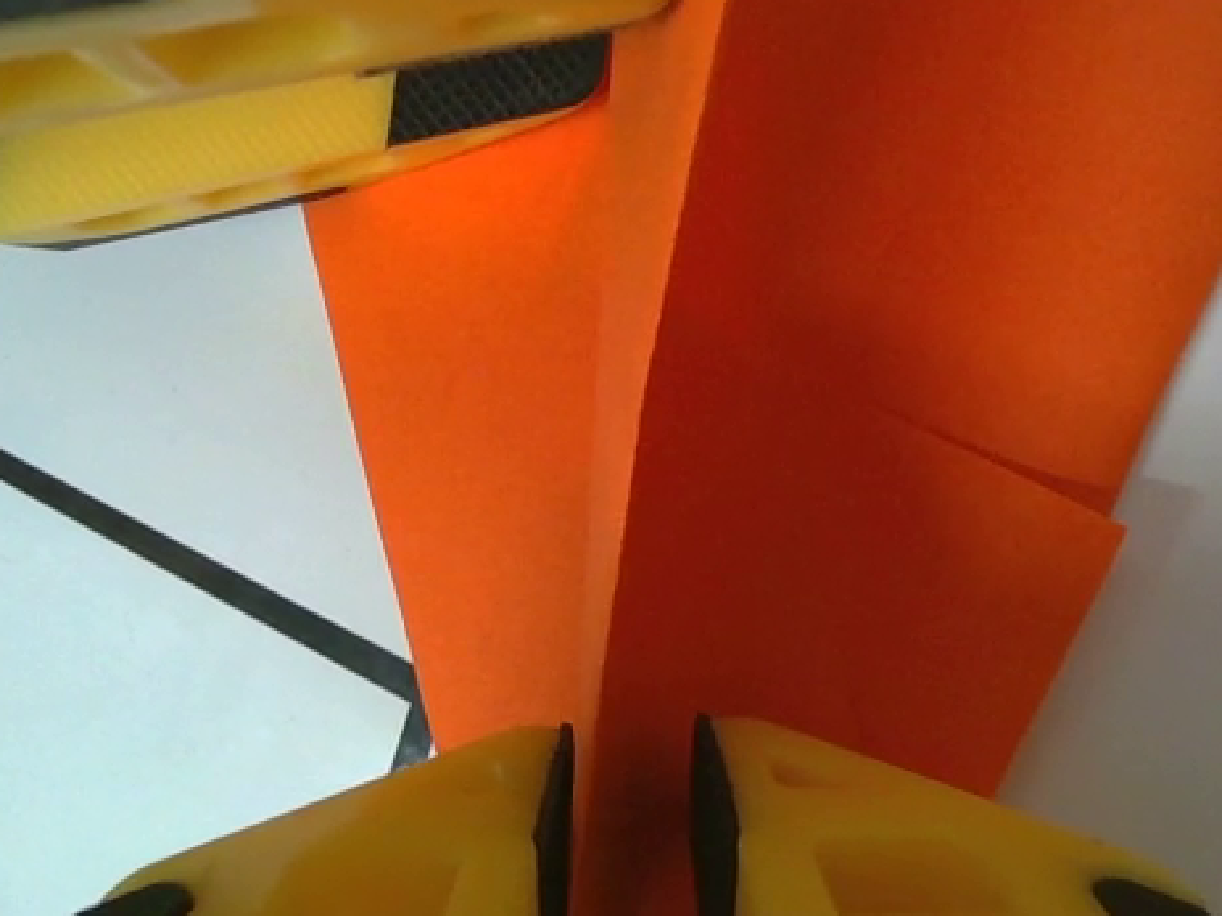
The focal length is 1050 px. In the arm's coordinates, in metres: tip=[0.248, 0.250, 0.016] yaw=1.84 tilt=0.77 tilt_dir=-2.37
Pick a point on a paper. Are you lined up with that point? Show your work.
Paper: at (932, 146)
Going straight down, the gripper lands at: (637, 778)
Error right in the picture ≈ 0.029 m
Error up in the picture ≈ 0.055 m
Picture right, in the arm's axes = (cos(yaw), sin(yaw)) = (cos(1.84), sin(1.84)) = (-0.266, 0.964)
Picture up, in the arm's axes = (-sin(yaw), cos(yaw)) = (-0.964, -0.266)
Move = error right · picture right + error up · picture up = 0.029 · (-0.266, 0.964) + 0.055 · (-0.964, -0.266) = (-0.061, 0.013) m
Goal = tip + move = (0.248, 0.250) + (-0.061, 0.013) = (0.187, 0.263) m
Distance to move = √((-0.061)² + 0.013²) = 0.062 m
Lined up (within 0.02 m)? 0.062 ≥ 0.02, so no
